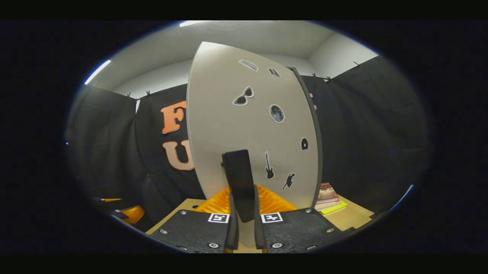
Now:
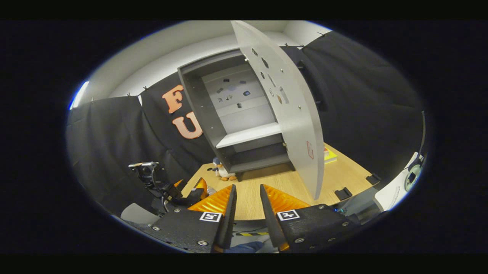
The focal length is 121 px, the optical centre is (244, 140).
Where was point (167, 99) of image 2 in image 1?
[165, 115]
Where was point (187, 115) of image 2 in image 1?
[182, 143]
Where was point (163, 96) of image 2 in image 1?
[162, 110]
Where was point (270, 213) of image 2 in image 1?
on the gripper
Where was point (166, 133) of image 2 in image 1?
[152, 154]
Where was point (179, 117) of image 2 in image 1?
[173, 141]
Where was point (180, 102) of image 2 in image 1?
[179, 123]
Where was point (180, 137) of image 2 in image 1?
[167, 165]
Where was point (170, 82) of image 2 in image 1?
[175, 96]
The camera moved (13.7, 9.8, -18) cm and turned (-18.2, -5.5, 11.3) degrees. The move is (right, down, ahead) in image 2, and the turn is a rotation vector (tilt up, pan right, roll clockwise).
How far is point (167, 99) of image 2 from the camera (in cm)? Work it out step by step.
Same point in image 1: (165, 115)
Lens distortion: too large to triangulate
Depth ≈ 103.4 cm
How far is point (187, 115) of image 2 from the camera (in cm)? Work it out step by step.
Same point in image 1: (182, 143)
Lens distortion: too large to triangulate
Depth ≈ 112.7 cm
